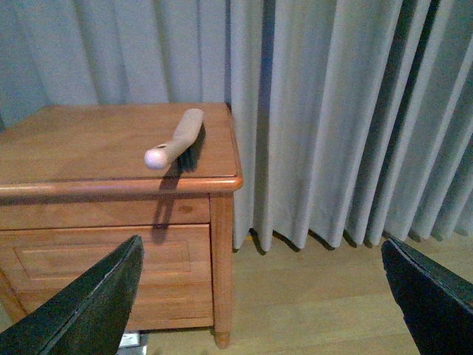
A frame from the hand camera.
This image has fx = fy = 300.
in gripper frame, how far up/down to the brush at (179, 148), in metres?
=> down by 0.099 m
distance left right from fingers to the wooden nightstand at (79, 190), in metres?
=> left by 0.237 m
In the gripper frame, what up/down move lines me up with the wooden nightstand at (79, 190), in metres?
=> down by 0.155 m
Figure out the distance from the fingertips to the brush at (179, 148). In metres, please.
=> 0.335 m
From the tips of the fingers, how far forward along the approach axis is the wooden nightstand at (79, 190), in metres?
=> 0.285 m
